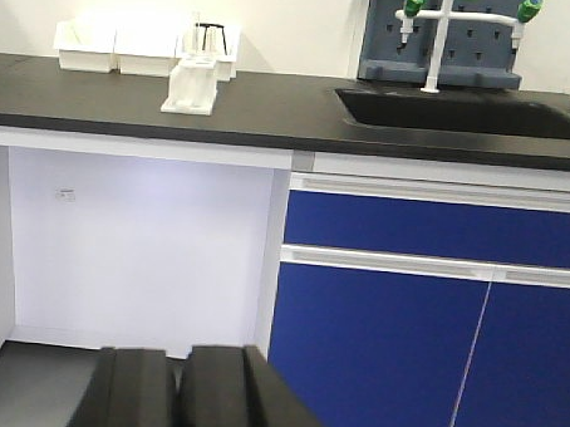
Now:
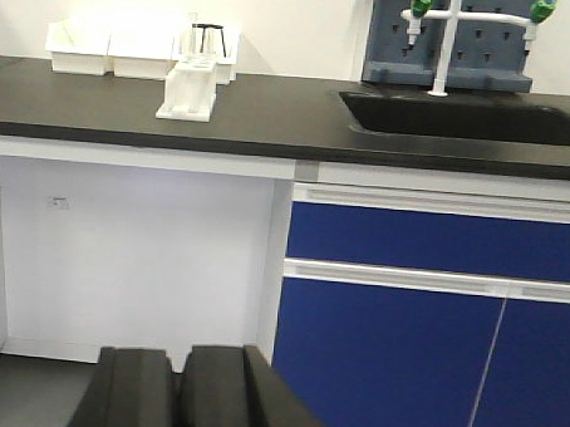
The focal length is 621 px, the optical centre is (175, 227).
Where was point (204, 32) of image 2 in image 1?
[206, 30]
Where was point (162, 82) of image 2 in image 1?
[166, 78]
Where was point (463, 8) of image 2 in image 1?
[455, 8]
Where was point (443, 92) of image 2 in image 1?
[435, 89]
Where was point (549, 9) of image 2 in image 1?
[535, 9]
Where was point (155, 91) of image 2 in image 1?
[159, 86]
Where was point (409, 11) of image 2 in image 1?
[402, 11]
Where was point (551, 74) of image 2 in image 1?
[540, 71]
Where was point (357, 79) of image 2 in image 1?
[353, 77]
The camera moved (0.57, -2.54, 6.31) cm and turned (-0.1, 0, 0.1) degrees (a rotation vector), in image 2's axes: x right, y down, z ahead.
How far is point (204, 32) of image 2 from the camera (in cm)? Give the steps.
Same point in image 1: (206, 30)
Lens distortion: small
Corrected for the turn = (206, 30) rotated by (0.1, 0, -0.1) degrees = (206, 29)
Disparity in y = 29 − 32 = -3 px, too small to triangulate
Estimated depth ≈ 155.3 cm
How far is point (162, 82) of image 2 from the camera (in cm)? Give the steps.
Same point in image 1: (166, 78)
Lens distortion: small
Corrected for the turn = (166, 78) rotated by (0.1, 0, -0.1) degrees = (166, 77)
Disparity in y = 77 − 82 = -5 px, too small to triangulate
Estimated depth ≈ 151.5 cm
